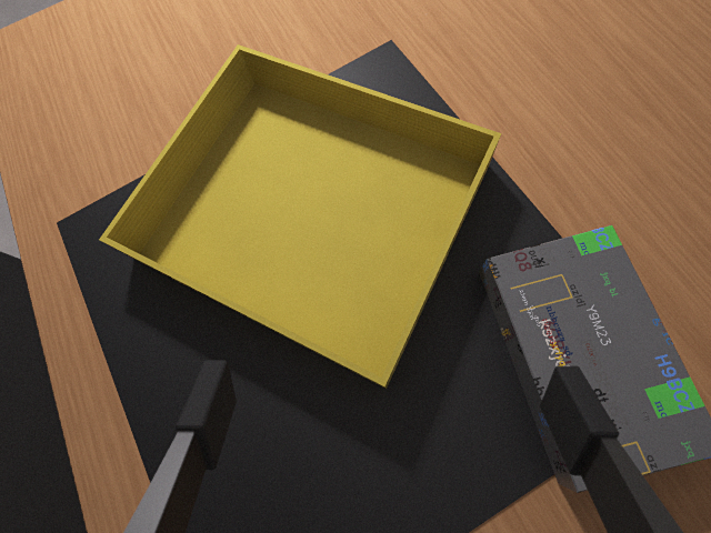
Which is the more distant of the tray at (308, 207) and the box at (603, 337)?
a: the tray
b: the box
a
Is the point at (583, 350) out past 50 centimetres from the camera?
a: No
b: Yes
a
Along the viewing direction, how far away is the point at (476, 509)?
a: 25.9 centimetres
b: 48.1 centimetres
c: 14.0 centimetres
a
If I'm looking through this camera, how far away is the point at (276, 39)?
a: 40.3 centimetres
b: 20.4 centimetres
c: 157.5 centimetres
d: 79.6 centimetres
a
